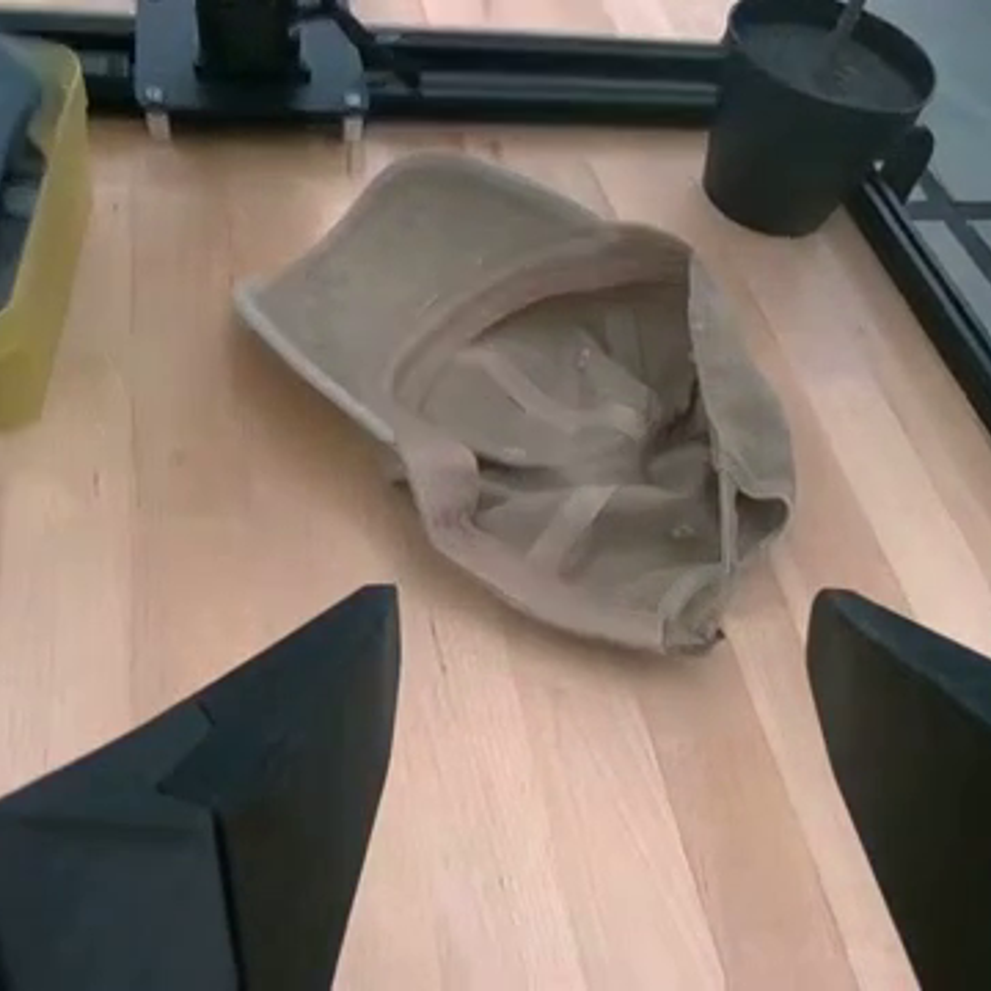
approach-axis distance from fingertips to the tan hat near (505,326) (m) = 0.349
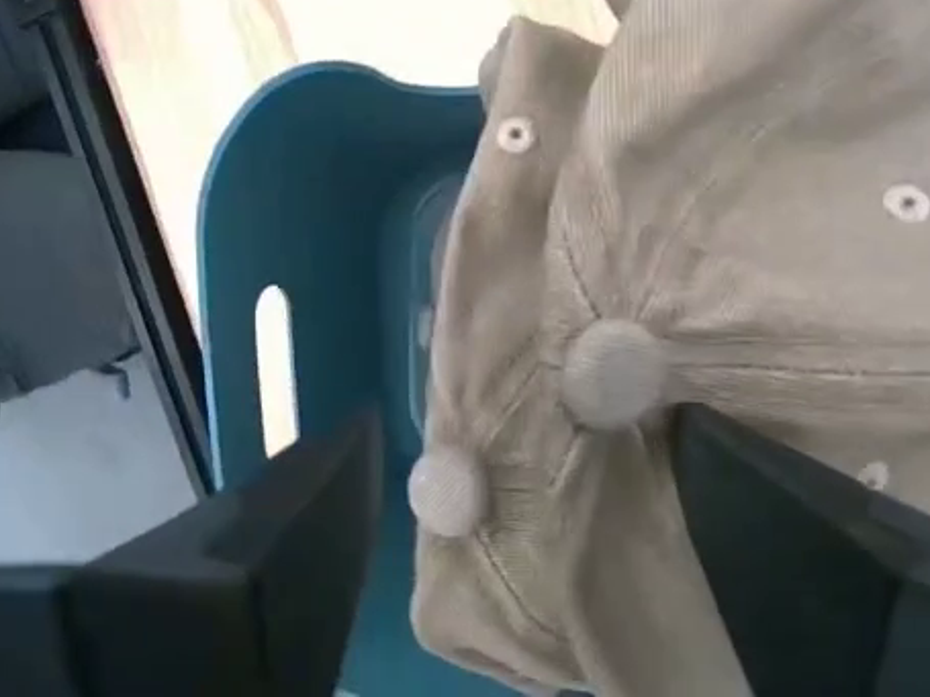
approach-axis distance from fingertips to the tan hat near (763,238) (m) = 0.012
